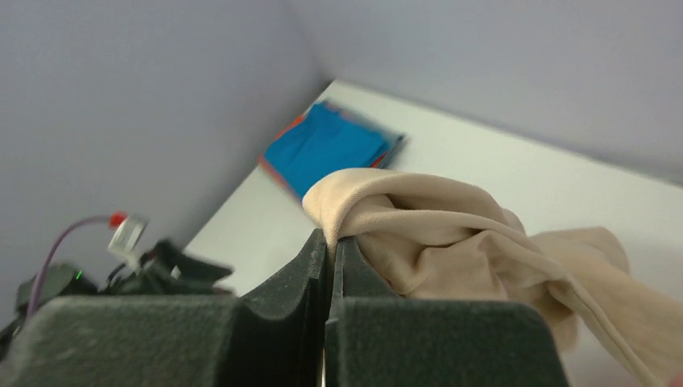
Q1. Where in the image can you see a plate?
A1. not in this picture

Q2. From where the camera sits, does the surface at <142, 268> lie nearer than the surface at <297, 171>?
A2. yes

